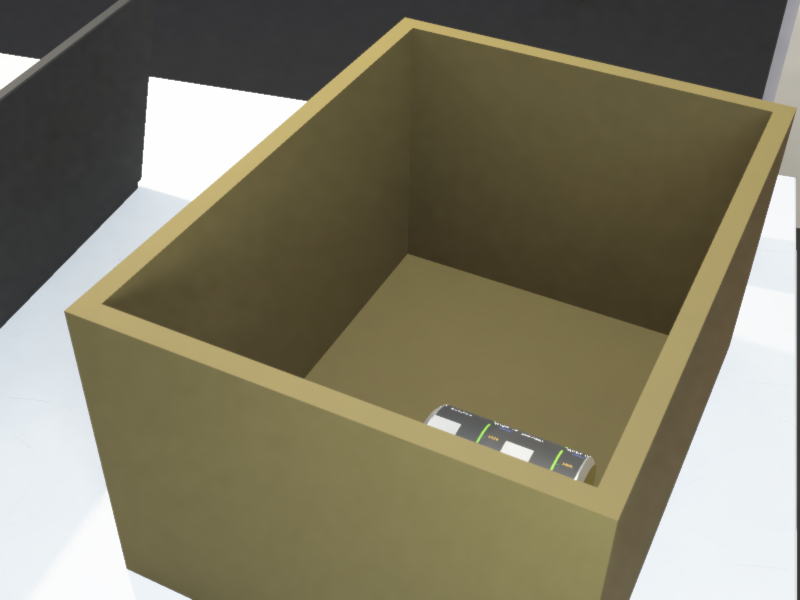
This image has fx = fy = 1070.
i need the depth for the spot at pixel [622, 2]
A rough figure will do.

around 293 centimeters

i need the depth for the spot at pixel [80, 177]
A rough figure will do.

around 91 centimeters

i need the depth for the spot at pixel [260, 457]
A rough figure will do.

around 55 centimeters

